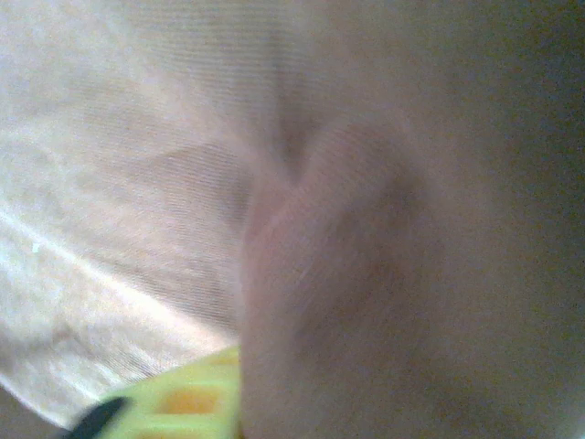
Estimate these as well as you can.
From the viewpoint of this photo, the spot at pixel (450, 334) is 7.0 cm away.
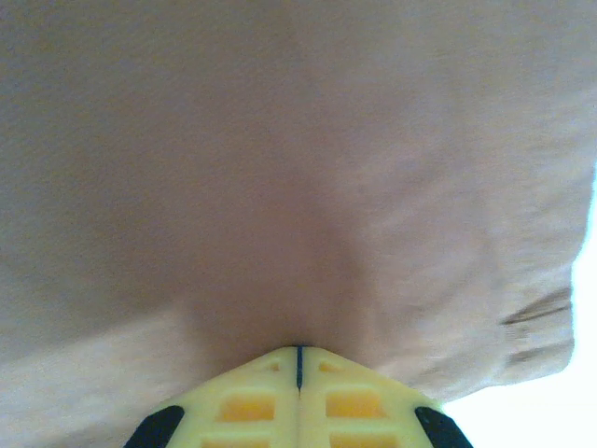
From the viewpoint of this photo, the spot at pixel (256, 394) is 7.1 cm away.
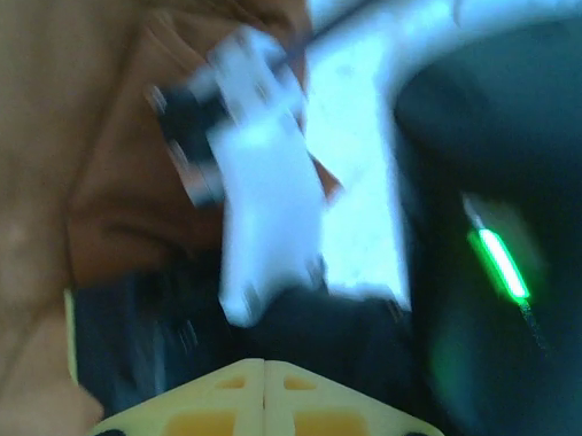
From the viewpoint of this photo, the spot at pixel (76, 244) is 17.8 cm away.
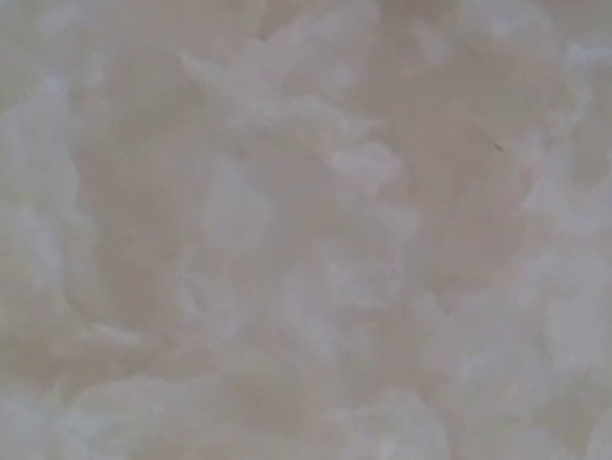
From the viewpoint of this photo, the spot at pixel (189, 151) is 24.9 cm away.
